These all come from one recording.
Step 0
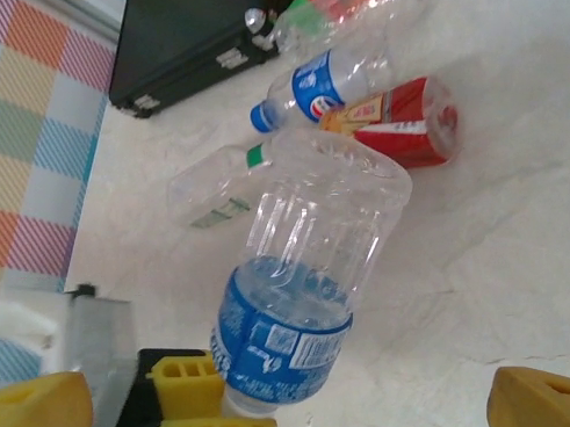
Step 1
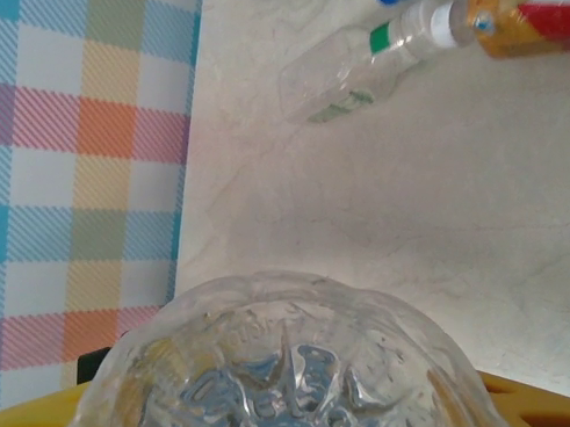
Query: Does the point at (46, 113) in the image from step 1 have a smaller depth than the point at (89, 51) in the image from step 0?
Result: yes
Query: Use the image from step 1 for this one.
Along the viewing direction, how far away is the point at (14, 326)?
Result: 69.2 cm
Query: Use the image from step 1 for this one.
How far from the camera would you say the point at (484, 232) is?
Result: 33.0 cm
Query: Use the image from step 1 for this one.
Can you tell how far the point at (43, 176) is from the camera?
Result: 68.5 cm
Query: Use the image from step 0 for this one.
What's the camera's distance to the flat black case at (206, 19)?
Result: 51.4 cm
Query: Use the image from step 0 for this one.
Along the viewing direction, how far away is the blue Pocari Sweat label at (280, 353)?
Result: 19.7 cm
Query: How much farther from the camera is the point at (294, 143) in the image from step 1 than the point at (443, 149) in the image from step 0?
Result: 19.1 cm
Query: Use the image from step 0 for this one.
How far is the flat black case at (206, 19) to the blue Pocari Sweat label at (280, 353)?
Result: 43.1 cm
